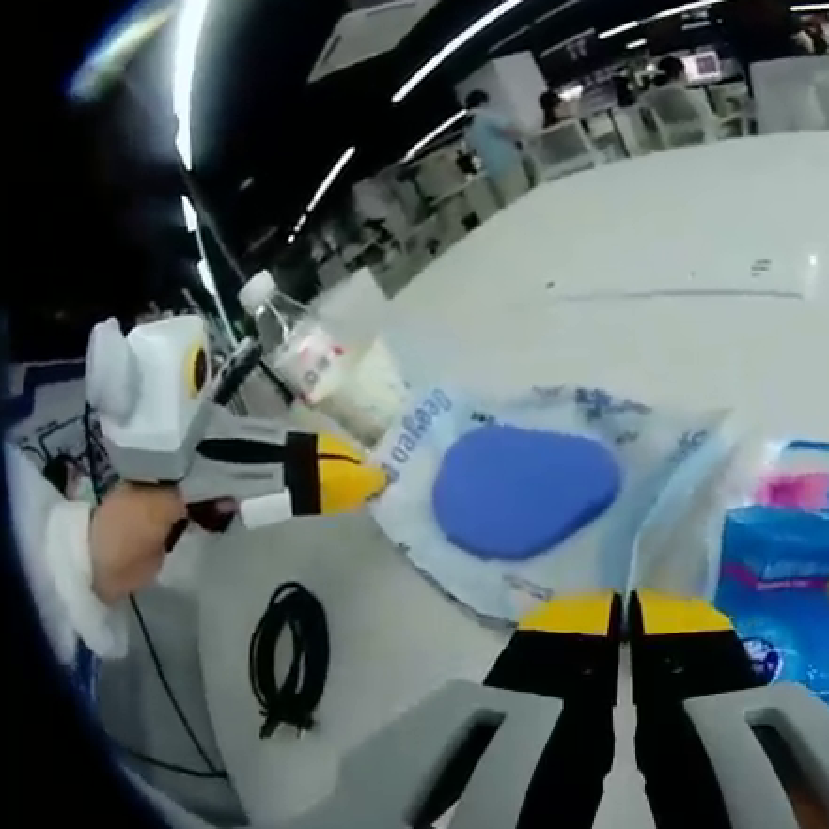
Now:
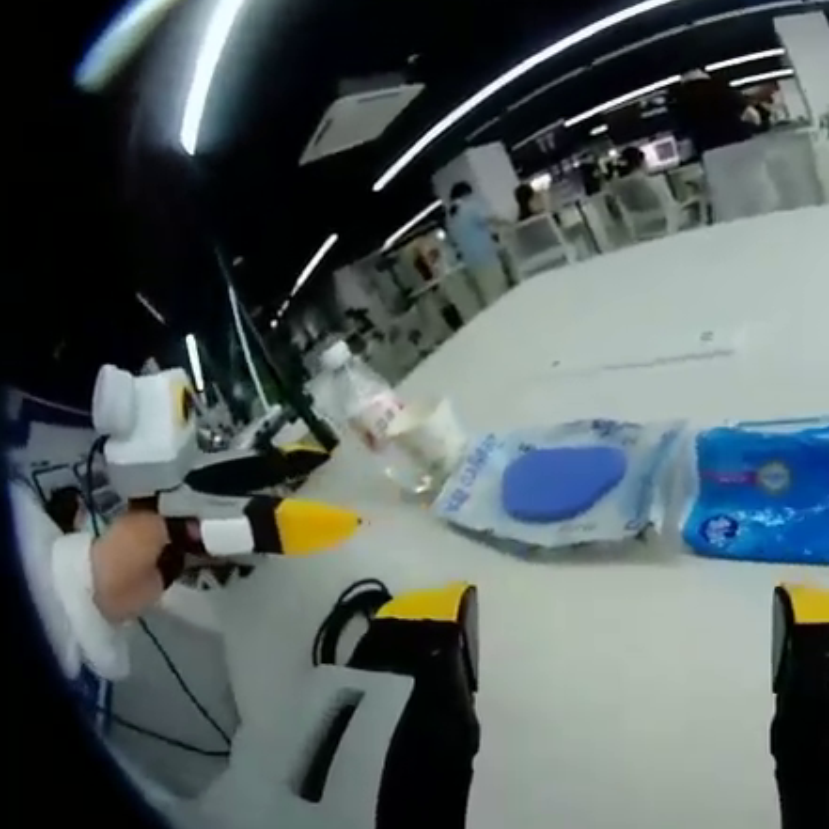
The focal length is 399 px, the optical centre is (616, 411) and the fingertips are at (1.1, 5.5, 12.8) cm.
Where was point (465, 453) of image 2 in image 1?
[402, 412]
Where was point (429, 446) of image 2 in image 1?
[358, 417]
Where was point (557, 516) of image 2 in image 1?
[504, 552]
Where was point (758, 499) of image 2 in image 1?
[825, 613]
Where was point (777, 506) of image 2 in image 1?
out of view
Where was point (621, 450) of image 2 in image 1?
[613, 451]
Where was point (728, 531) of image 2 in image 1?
[766, 663]
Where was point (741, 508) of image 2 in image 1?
[797, 624]
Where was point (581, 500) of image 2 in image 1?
[545, 532]
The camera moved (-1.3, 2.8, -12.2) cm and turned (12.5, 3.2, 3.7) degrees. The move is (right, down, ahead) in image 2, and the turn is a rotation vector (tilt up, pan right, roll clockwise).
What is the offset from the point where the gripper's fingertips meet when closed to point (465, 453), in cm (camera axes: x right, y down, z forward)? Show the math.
Same point in image 1: (402, 412)
Lens distortion: too large to triangulate
Estimated depth ≈ 34.5 cm
Right of the camera ≈ -13.8 cm
Down from the camera ≈ 3.9 cm
From the fingertips = (right, down, depth) − fingertips = (-13.8, 3.9, 34.5) − (1.1, 5.5, 12.8) = (-14.9, -1.6, 21.7) cm
Between the fingers? no
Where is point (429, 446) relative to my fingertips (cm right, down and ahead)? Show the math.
Same point in image 1: (358, 417)
Lens distortion: too large to triangulate
Estimated depth ≈ 31.9 cm
Right of the camera ≈ -16.3 cm
Down from the camera ≈ 3.0 cm
From the fingertips = (right, down, depth) − fingertips = (-16.3, 3.0, 31.9) − (1.1, 5.5, 12.8) = (-17.4, -2.5, 19.1) cm
Between the fingers? no
